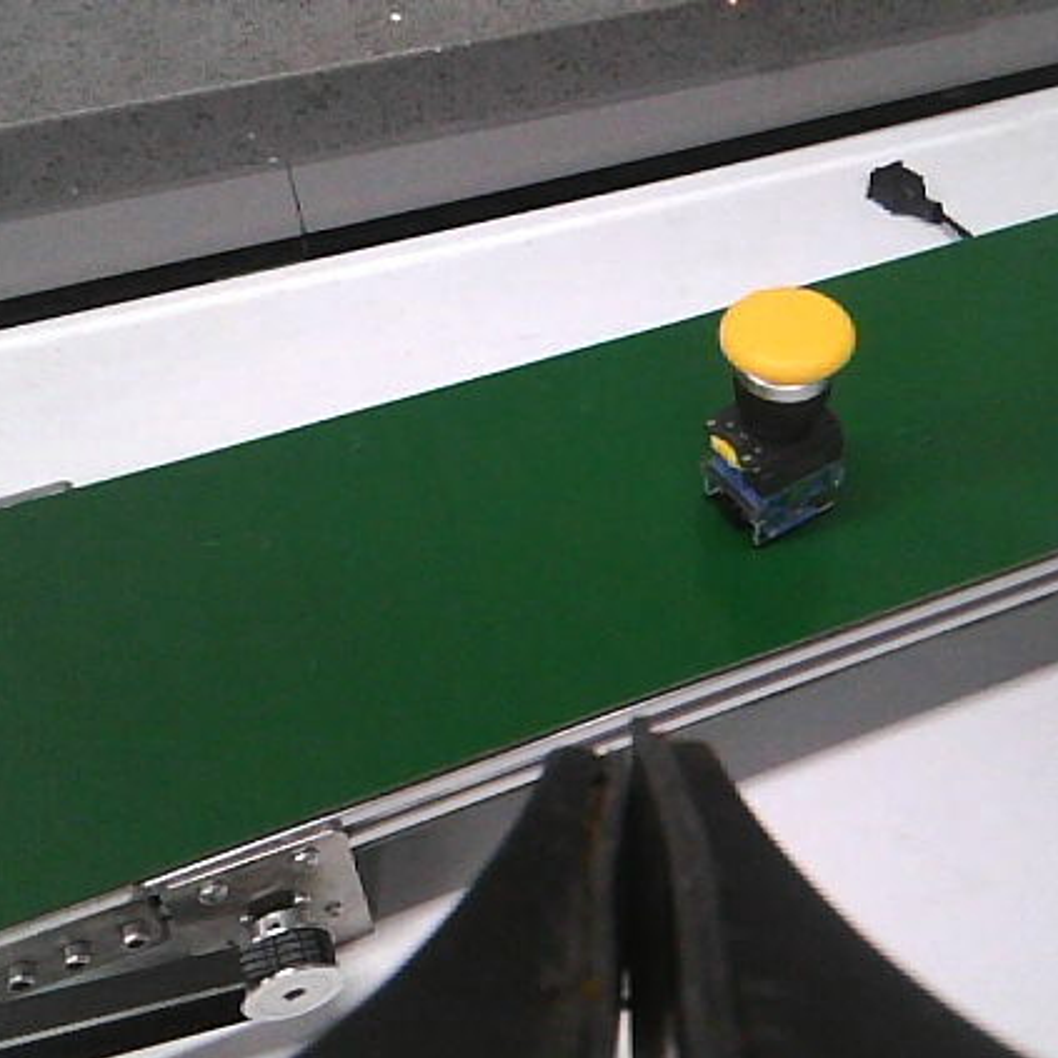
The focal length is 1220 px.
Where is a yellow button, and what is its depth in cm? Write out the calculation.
Position in the image: (784, 336)
Edge pixels: (721, 336), (854, 336)
Size in pixels = 854 − 721 = 133 px
True size ≈ 3.6 cm
Distance from the camera = focal length × true size ÷ size in pixels = 1220 × 3.6 ÷ 133 = 33.0 cm
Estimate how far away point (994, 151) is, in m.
0.648
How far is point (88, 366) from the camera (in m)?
0.545
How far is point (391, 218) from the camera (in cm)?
60.2
